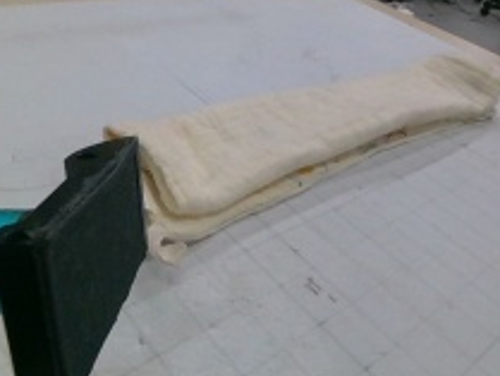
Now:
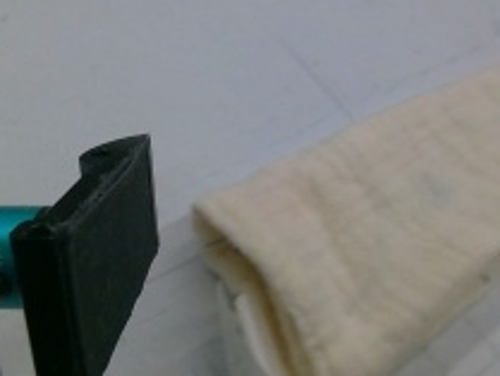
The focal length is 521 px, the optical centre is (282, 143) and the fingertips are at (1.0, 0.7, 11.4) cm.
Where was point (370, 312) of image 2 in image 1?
[216, 184]
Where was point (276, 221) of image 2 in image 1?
[158, 138]
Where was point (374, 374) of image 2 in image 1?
[214, 207]
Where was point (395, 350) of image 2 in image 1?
[230, 195]
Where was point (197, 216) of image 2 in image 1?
[107, 133]
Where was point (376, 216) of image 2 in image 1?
[224, 143]
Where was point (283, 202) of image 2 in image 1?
[165, 133]
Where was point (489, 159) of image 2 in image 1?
[303, 121]
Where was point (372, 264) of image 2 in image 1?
[219, 163]
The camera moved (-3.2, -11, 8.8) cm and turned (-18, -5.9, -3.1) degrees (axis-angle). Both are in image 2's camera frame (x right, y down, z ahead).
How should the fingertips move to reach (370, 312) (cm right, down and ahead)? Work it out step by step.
Same point in image 1: (216, 184)
Lens distortion: small
With the camera's turn undone = (216, 184) rotated by (18, 5.9, 3.1) degrees = (272, 16)
Shift in y = 16 - 312 = -296 px
Pixels from centre = 16 - 143 = -127 px
Depth = (focal length * move down - pixels from centre * move ahead) / shift = (521 * (-11) - (-127) * 8.8) / (-296) = (-5731 - (-1117.6)) / (-296) = -4613.4 / (-296) = 15.6 cm
Right of the camera = (x - centre x) * depth / focal length = (370 - 282) * 15.6 / 521 = 2.6 cm
Down from the camera = (y - centre y) * depth / focal length = (312 - 143) * 15.6 / 521 = 5.1 cm
Offset = (right, down, depth) - fingertips = (2.6, 5.1, 15.6) - (1.0, 0.7, 11.4) = (1.6, 4.4, 4.2) cm
Would the fingertips close on that exact spot? no
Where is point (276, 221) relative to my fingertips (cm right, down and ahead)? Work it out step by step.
Same point in image 1: (158, 138)
Lens distortion: small
With the camera's turn undone = (158, 138) rotated by (18, 5.9, 3.1) degrees = (214, -36)
Shift in y = -36 - 221 = -257 px
Pixels from centre = -36 - 143 = -179 px
Depth = (focal length * move down - pixels from centre * move ahead) / shift = (521 * (-11) - (-179) * 8.8) / (-257) = (-5731 - (-1575.2)) / (-257) = -4155.8 / (-257) = 16.2 cm
Right of the camera = (x - centre x) * depth / focal length = (276 - 282) * 16.2 / 521 = -0.2 cm
Down from the camera = (y - centre y) * depth / focal length = (221 - 143) * 16.2 / 521 = 2.4 cm
Offset = (right, down, depth) - fingertips = (-0.2, 2.4, 16.2) - (1.0, 0.7, 11.4) = (-1.2, 1.7, 4.8) cm
Would the fingertips close on that exact spot? no
